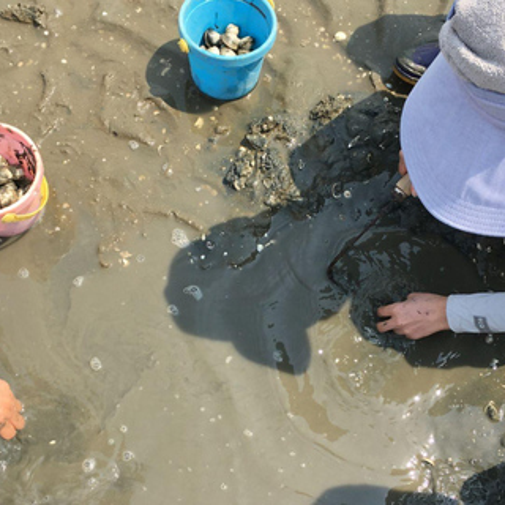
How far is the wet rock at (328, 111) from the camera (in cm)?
269.9
